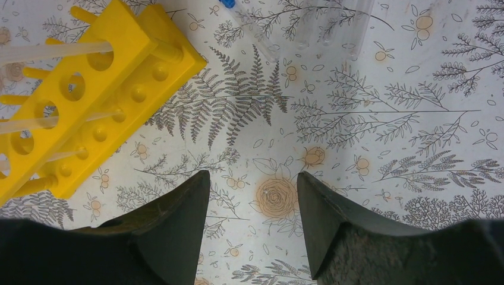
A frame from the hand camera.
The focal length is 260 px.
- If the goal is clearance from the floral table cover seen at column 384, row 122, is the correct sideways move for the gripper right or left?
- Left
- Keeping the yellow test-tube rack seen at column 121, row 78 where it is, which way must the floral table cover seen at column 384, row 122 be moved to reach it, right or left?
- Left
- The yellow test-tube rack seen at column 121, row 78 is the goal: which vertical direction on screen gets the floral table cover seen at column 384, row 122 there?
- Up
